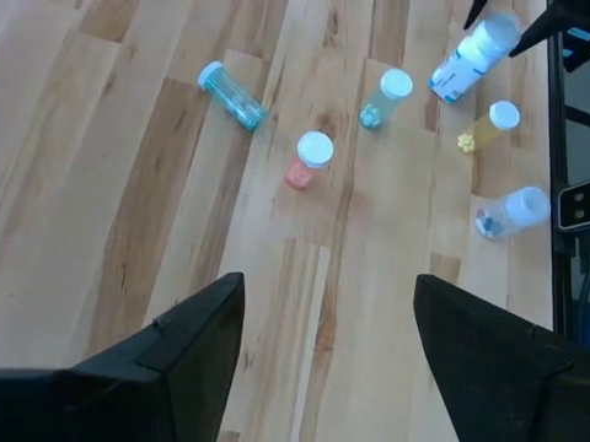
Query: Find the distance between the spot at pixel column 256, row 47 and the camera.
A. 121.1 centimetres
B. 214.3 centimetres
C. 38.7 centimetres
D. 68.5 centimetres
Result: C. 38.7 centimetres
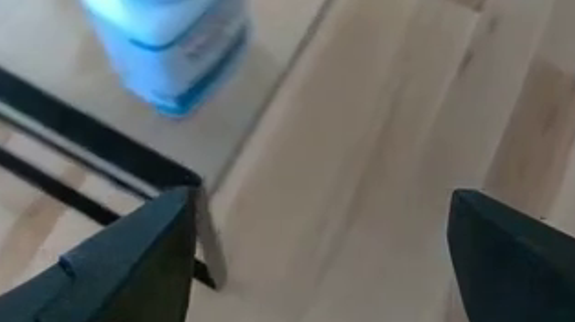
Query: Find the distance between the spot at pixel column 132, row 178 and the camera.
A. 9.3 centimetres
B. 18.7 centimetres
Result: B. 18.7 centimetres
